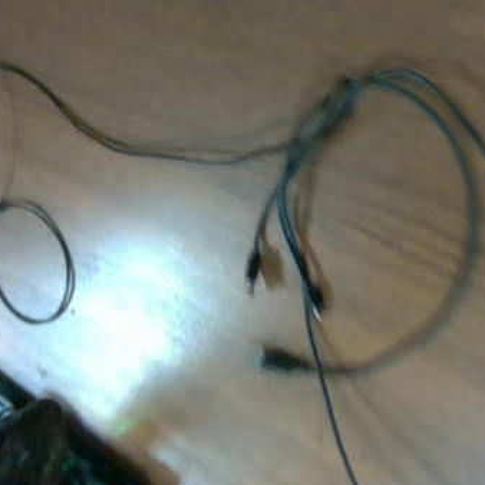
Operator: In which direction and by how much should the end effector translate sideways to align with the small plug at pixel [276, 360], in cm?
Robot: Left: 1.7 cm
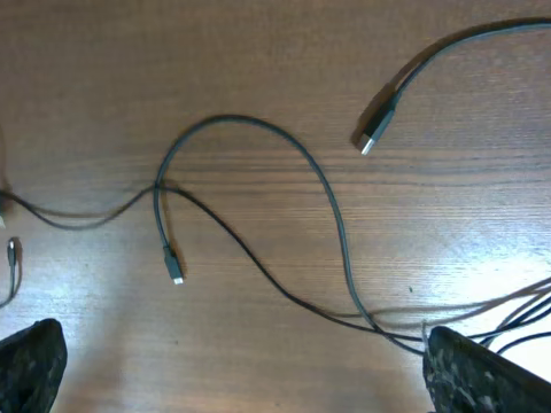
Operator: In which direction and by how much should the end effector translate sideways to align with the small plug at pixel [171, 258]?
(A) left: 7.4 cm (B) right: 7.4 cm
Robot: A
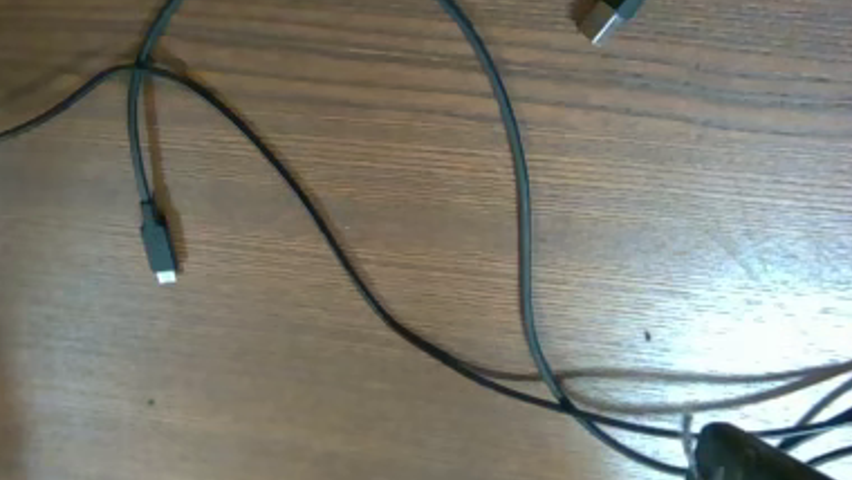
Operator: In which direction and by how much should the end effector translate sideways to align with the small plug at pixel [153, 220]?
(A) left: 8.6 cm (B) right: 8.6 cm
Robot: A
